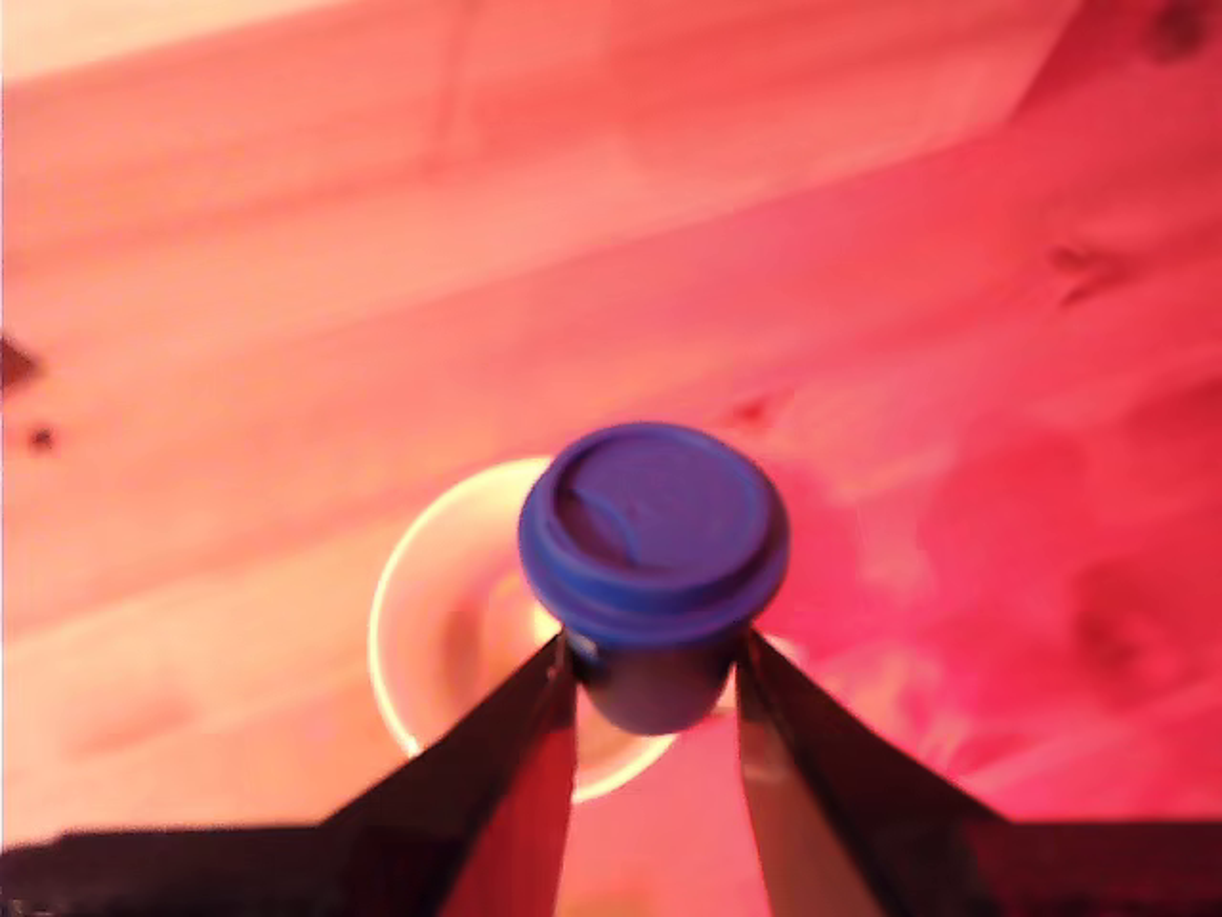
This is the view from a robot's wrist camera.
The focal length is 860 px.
gripper aperture needed for the round flat lid? (Unit: millimetres) No need to be exact. Tell me briefly.
Around 30 mm, I'd say.
Which of the two, the round flat lid or the mug, is further from the camera? Answer in a sentence.
That's the mug.
